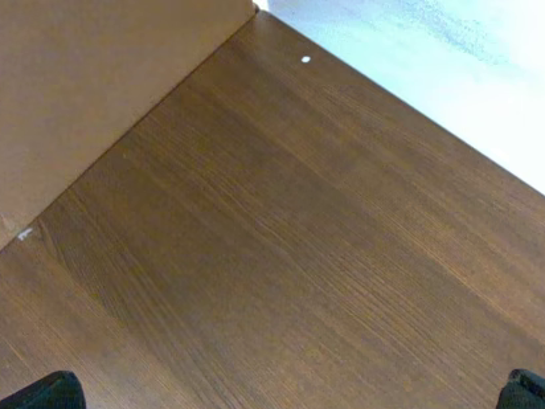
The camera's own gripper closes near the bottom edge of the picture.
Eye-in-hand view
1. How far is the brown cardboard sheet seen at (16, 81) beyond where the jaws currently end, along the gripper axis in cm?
34.5 centimetres
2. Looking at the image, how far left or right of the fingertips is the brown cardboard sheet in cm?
left: 26.1 centimetres
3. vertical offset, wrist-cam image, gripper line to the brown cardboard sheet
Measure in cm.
up: 3.1 centimetres
